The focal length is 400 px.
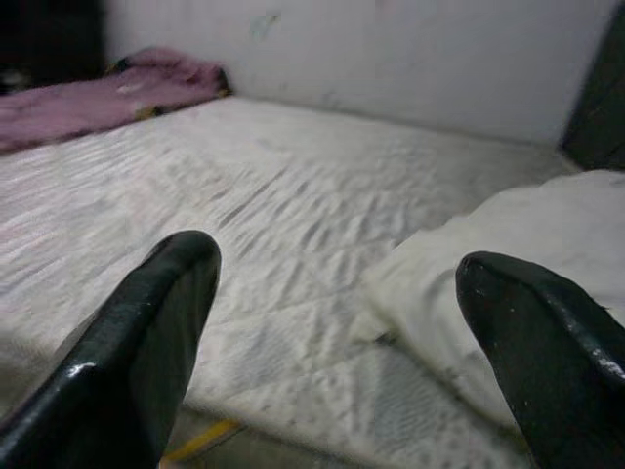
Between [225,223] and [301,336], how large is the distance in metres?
0.279

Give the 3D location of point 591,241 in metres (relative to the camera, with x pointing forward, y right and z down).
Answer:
(0.370, 0.261, 0.007)

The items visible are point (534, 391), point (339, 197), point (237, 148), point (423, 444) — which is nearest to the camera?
point (534, 391)

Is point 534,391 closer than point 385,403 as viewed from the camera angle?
Yes

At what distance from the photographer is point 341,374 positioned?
0.397 metres

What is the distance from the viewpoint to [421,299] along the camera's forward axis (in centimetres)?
38.4

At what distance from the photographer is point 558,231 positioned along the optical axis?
0.390m

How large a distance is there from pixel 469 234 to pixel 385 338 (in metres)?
0.147

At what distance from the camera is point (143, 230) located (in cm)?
60.3

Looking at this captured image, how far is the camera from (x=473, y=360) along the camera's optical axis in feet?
1.076

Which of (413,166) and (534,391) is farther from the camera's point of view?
(413,166)

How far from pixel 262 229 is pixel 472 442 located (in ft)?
1.368

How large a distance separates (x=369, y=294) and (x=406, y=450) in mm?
157

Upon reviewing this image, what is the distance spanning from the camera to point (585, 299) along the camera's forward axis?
7.0 centimetres

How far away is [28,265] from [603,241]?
2.118 ft

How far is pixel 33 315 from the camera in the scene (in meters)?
0.427

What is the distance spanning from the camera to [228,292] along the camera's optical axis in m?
0.490

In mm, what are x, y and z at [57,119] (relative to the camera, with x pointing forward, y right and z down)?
(1009, -653, -292)

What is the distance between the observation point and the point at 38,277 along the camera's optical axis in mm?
483

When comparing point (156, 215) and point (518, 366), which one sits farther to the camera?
point (156, 215)

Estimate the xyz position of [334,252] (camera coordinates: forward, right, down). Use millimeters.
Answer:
(601, 32, 28)

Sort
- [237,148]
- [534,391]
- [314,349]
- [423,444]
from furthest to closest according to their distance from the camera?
[237,148], [314,349], [423,444], [534,391]
